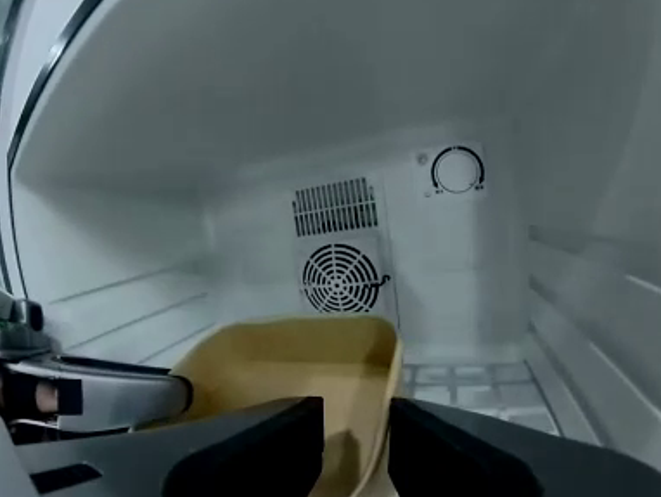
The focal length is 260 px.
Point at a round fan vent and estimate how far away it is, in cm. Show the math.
Pixel: (340, 276)
Edges: (303, 278), (388, 278)
Size in pixels = 388 - 303 = 85 px
True size: about 8.7 cm
Distance = focal length * true size / size in pixels = 260 * 8.7 / 85 = 26.6 cm
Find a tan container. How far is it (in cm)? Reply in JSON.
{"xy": [346, 362], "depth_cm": 15.8}
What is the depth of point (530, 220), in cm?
17.7
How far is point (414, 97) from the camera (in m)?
0.161
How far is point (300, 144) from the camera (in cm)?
23.1
